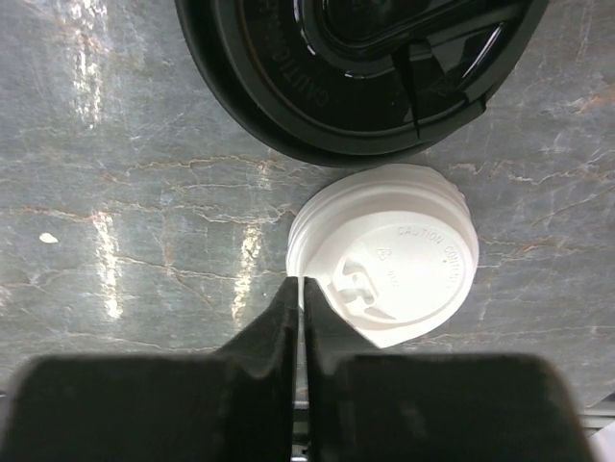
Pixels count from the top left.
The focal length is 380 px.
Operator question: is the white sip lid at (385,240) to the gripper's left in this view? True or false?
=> False.
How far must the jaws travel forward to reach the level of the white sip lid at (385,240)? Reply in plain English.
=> 0.017 m forward.
